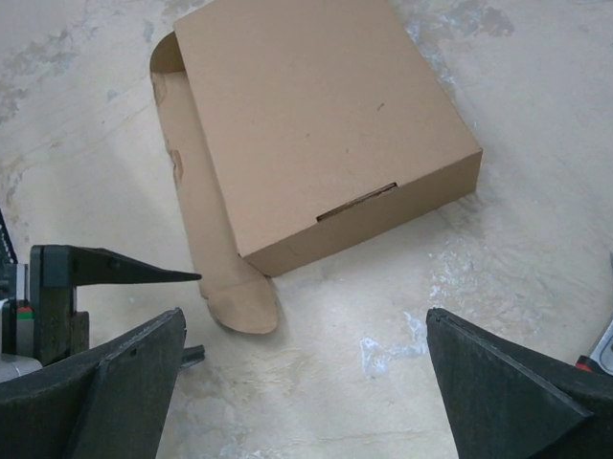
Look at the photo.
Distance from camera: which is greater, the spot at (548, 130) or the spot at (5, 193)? The spot at (5, 193) lies farther out.
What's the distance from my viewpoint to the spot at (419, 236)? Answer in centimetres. About 32.9 cm from the camera.
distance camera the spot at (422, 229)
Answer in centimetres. It's 32.9 cm away.
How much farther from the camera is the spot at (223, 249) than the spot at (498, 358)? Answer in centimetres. It's 27.0 cm farther away.
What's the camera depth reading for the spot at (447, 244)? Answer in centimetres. About 32.0 cm from the camera.
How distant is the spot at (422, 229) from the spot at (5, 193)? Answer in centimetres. My estimate is 47.1 cm.
